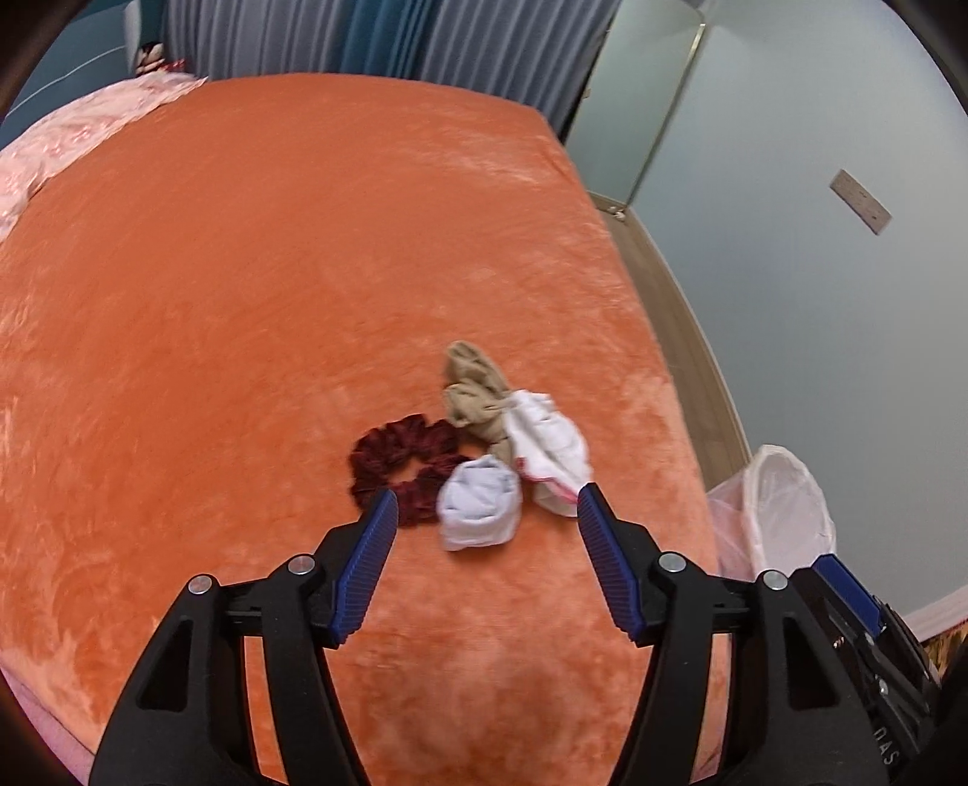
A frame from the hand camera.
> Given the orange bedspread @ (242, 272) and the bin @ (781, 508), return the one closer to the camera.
Going with the orange bedspread.
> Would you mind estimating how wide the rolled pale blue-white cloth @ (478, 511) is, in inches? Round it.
About 2 inches.
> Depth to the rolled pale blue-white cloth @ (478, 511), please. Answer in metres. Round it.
Maybe 0.20 metres.
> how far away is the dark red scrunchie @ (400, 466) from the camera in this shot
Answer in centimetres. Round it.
Looks like 26 centimetres.
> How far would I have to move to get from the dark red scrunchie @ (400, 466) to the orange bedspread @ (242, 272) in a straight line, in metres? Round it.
I get 0.27 metres.
